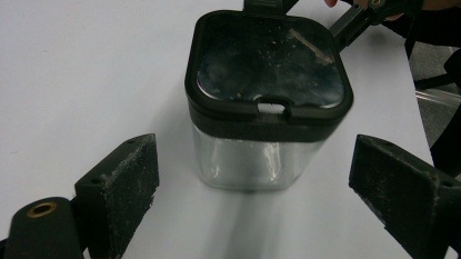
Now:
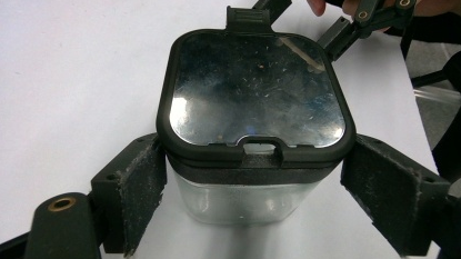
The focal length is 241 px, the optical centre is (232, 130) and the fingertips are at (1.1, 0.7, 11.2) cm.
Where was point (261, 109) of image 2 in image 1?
[274, 76]
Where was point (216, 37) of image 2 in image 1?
[235, 17]
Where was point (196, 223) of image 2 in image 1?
[207, 188]
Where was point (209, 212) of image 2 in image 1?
[221, 176]
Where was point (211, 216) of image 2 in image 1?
[223, 178]
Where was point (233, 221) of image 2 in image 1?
[242, 186]
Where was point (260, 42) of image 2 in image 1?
[273, 23]
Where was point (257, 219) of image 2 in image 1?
[263, 186]
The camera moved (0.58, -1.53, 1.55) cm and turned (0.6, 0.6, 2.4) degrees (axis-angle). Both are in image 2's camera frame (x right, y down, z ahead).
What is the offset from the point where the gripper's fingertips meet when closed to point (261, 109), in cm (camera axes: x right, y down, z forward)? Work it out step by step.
Match in image 1: (274, 76)
Lens distortion: small
With the camera's turn undone = (274, 76) rotated by (-0.6, -0.6, -2.4) degrees = (269, 77)
Parallax in y = 77 − 109 = -32 px
Pixels from centre = 77 − 130 = -53 px
Depth = (focal length × move down − pixels from centre × move ahead) / parallax = (241 × (-1.53) − (-53) × 1.55) / (-32) = (-368.73 − (-82.15)) / (-32) = -286.58 / (-32) = 9.0 cm
Right of the camera = (x − centre x) × depth / focal length = (261 − 232) × 9.0 / 241 = 1.1 cm
Down from the camera = (y − centre y) × depth / focal length = (109 − 130) × 9.0 / 241 = -0.8 cm
From the fingertips = (right, down, depth) − fingertips = (1.1, -0.8, 9.0) − (1.1, 0.7, 11.2) = (0.0, -1.5, -2.2) cm
Would the fingertips close on that exact spot? no
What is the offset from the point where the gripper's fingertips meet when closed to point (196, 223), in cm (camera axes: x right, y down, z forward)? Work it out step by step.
Match in image 1: (207, 188)
Lens distortion: small
With the camera's turn undone = (207, 188) rotated by (-0.6, -0.6, -2.4) degrees = (207, 192)
Parallax in y = 192 − 223 = -31 px
Pixels from centre = 192 − 130 = 62 px
Depth = (focal length × move down − pixels from centre × move ahead) / parallax = (241 × (-1.53) − 62 × 1.55) / (-31) = (-368.73 − 96.1) / (-31) = -464.83 / (-31) = 15.0 cm
Right of the camera = (x − centre x) × depth / focal length = (196 − 232) × 15.0 / 241 = -2.2 cm
Down from the camera = (y − centre y) × depth / focal length = (223 − 130) × 15.0 / 241 = 5.8 cm
From the fingertips = (right, down, depth) − fingertips = (-2.2, 5.8, 15.0) − (1.1, 0.7, 11.2) = (-3.3, 5.1, 3.8) cm
Would the fingertips close on that exact spot? no
